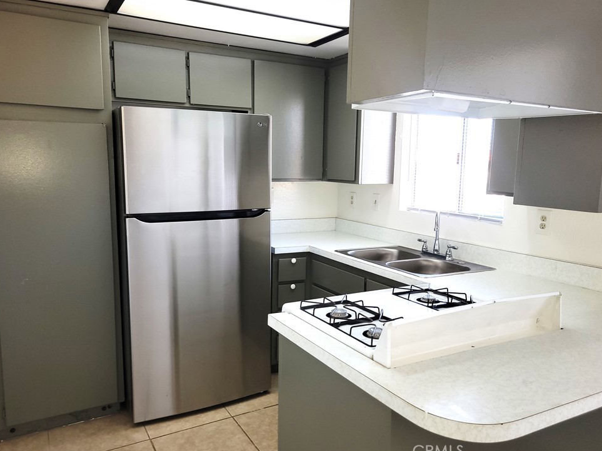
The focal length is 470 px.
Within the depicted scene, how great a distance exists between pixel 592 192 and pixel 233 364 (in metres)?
2.14

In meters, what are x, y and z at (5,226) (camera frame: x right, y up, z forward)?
(-1.47, 0.00, 2.33)

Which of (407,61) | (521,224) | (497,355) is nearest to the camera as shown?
(407,61)

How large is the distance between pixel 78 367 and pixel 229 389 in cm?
86

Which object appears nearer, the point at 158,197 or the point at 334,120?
the point at 158,197

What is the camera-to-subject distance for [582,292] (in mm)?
2071

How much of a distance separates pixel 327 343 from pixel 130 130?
158 cm

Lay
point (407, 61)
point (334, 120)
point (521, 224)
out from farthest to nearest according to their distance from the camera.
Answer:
point (334, 120) → point (521, 224) → point (407, 61)

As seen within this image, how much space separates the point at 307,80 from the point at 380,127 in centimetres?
63

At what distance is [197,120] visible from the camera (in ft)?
8.22

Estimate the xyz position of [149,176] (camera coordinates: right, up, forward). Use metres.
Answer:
(-0.78, 0.25, 2.42)

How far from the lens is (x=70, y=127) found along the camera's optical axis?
241cm

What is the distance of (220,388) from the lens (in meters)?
2.79

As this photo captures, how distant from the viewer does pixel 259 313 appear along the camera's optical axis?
2.87 meters

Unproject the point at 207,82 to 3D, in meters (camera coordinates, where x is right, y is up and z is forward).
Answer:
(-0.60, 0.91, 2.98)

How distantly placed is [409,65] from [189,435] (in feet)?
7.48

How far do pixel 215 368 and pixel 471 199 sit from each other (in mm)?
1842

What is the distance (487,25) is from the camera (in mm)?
1049

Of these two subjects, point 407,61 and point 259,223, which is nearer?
point 407,61

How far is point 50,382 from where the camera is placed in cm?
253

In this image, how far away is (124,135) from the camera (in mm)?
2346

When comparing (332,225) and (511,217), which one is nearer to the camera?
(511,217)

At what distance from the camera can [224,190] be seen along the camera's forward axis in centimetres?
263
